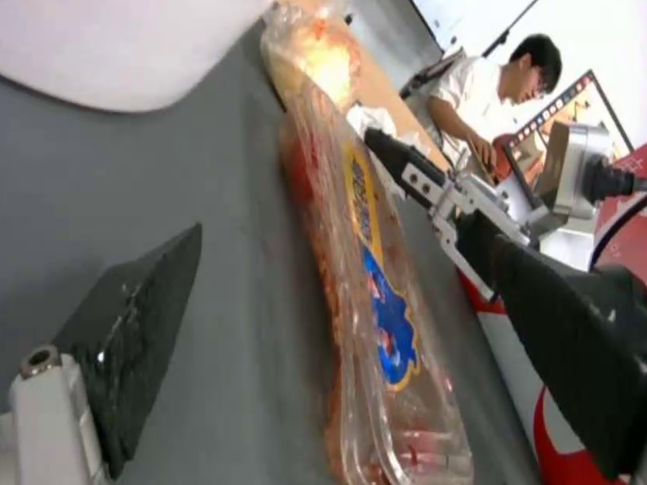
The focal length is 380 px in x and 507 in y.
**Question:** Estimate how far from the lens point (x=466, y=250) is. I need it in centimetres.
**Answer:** 27.7 centimetres

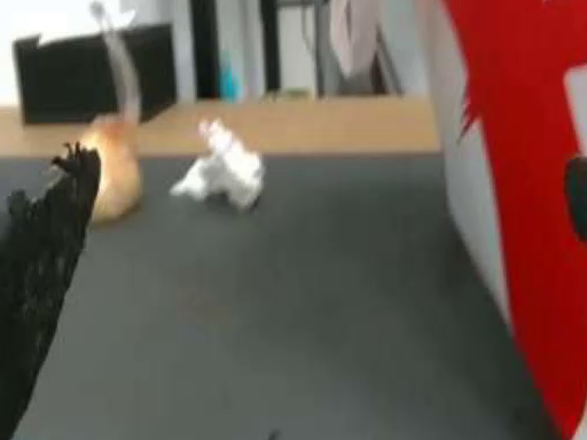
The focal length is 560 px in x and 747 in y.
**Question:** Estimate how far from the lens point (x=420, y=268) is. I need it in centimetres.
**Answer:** 39.2 centimetres

